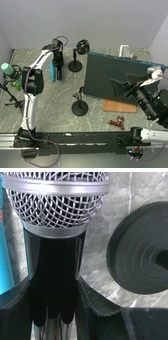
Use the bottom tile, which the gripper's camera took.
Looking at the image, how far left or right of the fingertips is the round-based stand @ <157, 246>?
right: 104 millimetres
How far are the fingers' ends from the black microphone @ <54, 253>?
around 67 millimetres
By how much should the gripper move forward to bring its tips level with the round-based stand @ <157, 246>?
around 29 millimetres
